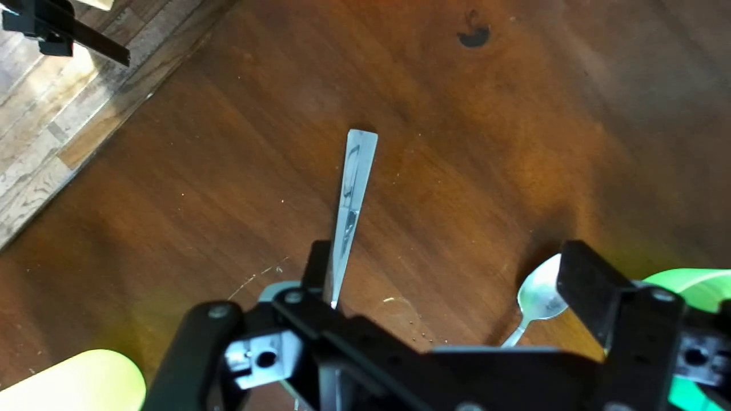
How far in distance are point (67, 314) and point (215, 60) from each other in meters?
0.194

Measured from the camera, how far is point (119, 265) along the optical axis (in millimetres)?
276

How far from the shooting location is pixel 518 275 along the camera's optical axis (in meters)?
0.281

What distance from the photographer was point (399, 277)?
28.0 cm

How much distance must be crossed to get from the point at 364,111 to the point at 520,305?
165 mm

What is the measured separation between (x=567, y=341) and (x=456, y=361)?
0.784 feet

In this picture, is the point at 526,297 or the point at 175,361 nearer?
the point at 175,361

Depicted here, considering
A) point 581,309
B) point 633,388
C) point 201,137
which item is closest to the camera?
point 633,388

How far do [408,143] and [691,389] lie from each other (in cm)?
20.2

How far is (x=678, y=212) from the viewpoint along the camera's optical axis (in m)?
0.277

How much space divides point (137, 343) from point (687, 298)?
0.344 metres

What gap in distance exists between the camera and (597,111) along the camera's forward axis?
268 millimetres

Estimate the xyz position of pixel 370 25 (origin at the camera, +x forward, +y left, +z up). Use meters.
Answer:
(0.261, -0.001, 0.114)

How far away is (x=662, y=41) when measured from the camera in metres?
0.264

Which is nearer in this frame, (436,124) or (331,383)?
(331,383)

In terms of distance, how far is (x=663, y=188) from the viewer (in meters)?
0.275

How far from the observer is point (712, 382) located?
11.3 cm

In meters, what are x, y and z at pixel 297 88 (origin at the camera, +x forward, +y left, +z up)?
(0.264, 0.045, 0.076)

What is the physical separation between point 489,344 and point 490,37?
0.201 m

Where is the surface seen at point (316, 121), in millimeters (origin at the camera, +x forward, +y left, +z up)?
(267, 34, 56)

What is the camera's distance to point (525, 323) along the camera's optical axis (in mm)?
282

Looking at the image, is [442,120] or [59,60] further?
[59,60]

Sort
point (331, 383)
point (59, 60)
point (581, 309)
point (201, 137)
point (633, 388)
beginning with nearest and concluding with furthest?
1. point (633, 388)
2. point (331, 383)
3. point (581, 309)
4. point (201, 137)
5. point (59, 60)
